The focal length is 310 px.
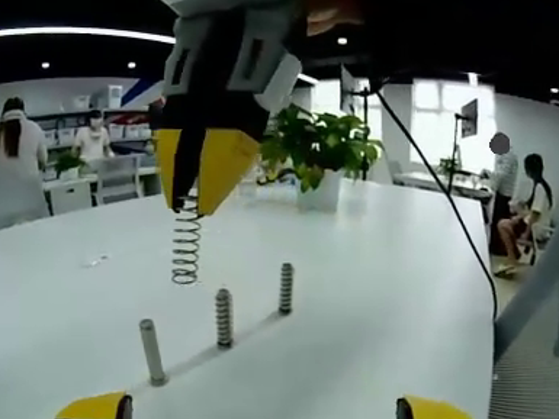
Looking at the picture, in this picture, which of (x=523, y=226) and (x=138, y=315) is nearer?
(x=138, y=315)

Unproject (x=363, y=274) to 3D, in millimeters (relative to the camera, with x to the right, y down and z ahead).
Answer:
(129, 97, 448)

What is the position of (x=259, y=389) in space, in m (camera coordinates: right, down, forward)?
(-0.016, 0.140, 0.211)

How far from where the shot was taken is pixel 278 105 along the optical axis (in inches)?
6.23

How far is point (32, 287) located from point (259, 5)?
476mm

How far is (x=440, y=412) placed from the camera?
3.06 inches

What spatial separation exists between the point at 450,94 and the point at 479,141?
1.229 metres

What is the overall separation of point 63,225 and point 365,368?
880mm

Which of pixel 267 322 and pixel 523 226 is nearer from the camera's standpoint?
pixel 267 322

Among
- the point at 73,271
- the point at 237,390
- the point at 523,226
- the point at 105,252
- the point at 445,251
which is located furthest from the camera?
the point at 523,226

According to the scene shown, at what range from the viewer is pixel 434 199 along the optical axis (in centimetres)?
138.8

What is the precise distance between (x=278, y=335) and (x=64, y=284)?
1.097 ft

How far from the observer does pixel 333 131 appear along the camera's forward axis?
882 millimetres

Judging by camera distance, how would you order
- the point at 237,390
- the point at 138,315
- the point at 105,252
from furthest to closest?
the point at 105,252 > the point at 138,315 > the point at 237,390

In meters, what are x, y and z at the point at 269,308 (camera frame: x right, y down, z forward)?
(-0.012, 0.115, 0.344)

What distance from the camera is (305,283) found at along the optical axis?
415 millimetres

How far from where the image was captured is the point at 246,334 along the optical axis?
28.9 cm

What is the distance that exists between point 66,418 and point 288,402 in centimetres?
17.3

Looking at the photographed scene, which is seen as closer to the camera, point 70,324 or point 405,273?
point 70,324

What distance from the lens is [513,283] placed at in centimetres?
222.1

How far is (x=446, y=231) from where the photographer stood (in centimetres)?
76.4

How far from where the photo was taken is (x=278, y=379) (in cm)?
22.3

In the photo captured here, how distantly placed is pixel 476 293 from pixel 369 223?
0.421 m
